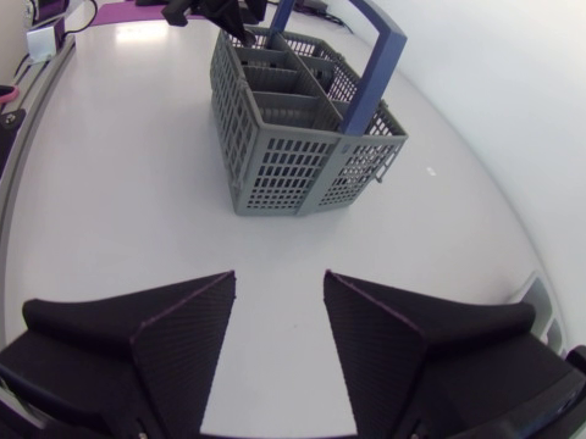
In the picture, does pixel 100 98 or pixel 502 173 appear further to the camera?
pixel 502 173

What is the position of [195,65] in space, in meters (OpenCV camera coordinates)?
(-0.170, -0.271, 0.414)

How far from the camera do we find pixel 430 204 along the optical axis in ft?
1.296

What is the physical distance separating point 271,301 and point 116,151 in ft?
0.787

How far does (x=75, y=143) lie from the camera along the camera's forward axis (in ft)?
0.828

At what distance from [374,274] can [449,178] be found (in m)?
0.306

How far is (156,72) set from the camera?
37.1cm

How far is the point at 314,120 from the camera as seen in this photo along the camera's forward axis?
10.03 inches

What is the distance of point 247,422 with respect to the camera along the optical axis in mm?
172

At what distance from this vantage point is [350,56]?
26.37 inches

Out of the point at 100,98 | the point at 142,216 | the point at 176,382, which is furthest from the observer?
the point at 100,98

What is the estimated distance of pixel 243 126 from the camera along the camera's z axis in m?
0.219

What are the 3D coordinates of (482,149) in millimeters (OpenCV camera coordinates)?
(488, -172, 574)

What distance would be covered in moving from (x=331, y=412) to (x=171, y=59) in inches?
22.15

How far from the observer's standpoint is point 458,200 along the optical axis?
0.434 meters

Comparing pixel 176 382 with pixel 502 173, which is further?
pixel 502 173

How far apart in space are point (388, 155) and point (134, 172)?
264 mm

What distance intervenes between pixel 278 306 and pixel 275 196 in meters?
0.101

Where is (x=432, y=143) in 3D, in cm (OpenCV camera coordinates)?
(29.9, -15.8, 52.2)

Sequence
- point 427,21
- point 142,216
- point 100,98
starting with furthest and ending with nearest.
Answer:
point 427,21
point 100,98
point 142,216

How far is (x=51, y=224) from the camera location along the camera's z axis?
196 millimetres

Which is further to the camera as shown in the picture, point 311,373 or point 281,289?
point 281,289

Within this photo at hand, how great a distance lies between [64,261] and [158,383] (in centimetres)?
21.6
